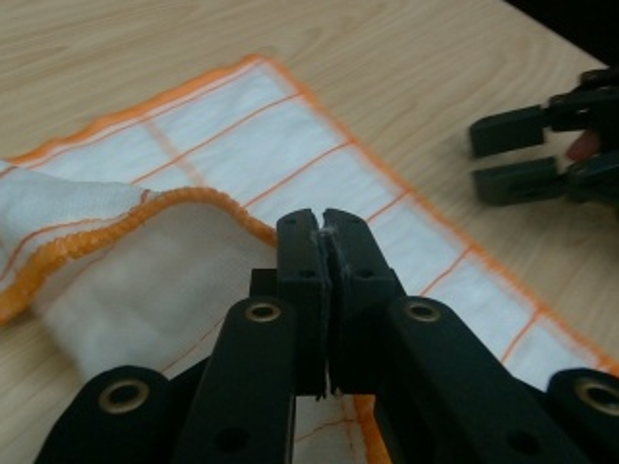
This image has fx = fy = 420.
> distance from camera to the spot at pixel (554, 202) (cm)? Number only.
27.4
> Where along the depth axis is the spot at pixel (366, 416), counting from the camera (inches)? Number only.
6.6
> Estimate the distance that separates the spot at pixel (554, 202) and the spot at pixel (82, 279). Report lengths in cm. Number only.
27.1
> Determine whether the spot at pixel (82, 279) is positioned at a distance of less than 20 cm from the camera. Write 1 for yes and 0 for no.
1
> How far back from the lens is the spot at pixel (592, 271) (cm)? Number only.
25.0
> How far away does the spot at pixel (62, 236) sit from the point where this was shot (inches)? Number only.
5.7
